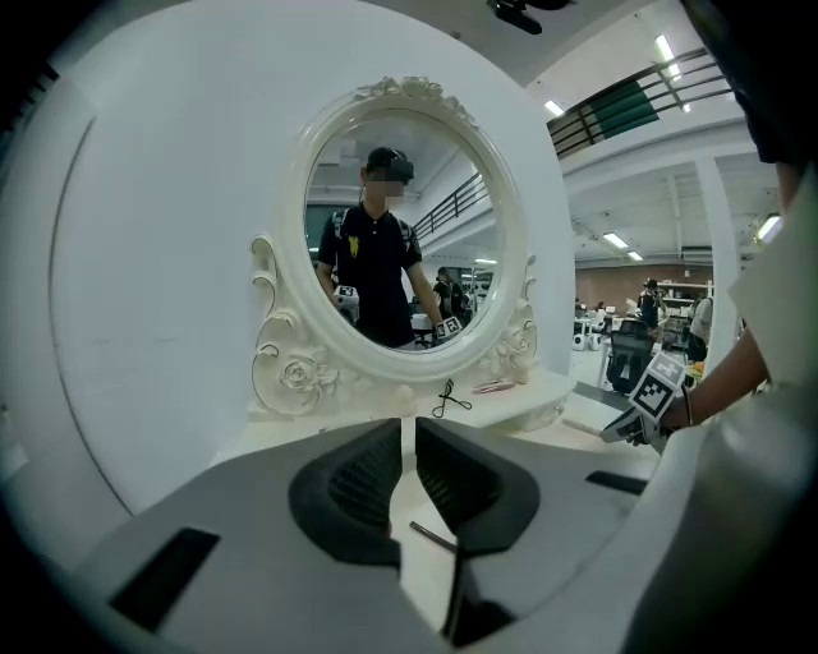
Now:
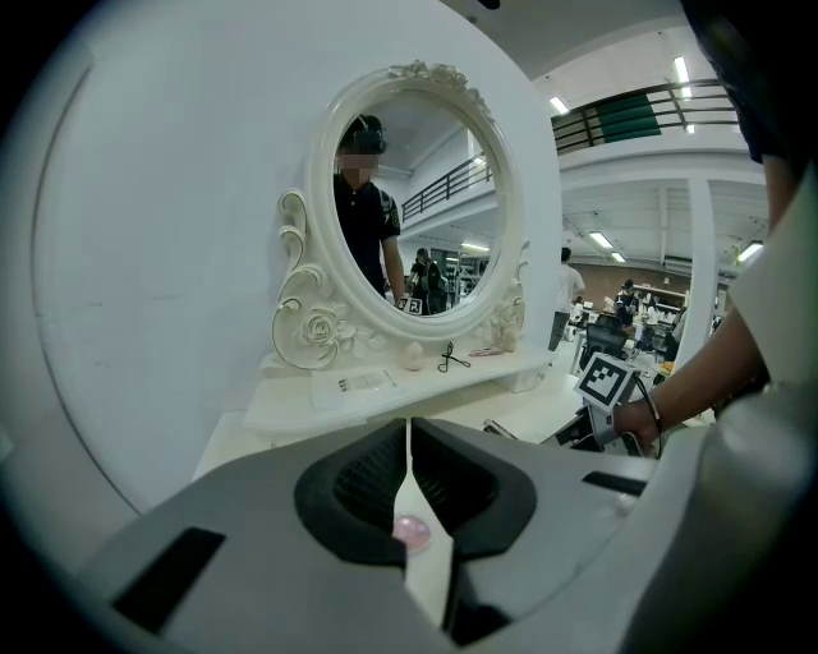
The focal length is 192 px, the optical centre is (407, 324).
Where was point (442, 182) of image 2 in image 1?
[450, 200]
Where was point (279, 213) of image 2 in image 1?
[254, 257]
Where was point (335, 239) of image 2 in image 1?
[307, 282]
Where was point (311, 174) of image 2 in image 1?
[281, 214]
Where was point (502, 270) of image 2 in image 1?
[506, 291]
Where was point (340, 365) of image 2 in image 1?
[323, 411]
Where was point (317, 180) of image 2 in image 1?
[287, 221]
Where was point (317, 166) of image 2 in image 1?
[287, 205]
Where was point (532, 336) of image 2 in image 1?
[548, 362]
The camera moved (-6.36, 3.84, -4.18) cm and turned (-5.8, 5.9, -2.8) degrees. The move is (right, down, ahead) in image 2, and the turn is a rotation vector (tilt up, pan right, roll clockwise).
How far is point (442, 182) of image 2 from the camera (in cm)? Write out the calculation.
Match in image 1: (450, 200)
Lens distortion: too large to triangulate
Depth ≈ 370.6 cm
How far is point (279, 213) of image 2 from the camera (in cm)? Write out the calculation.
Match in image 1: (254, 257)
Lens distortion: too large to triangulate
Depth ≈ 28.5 cm
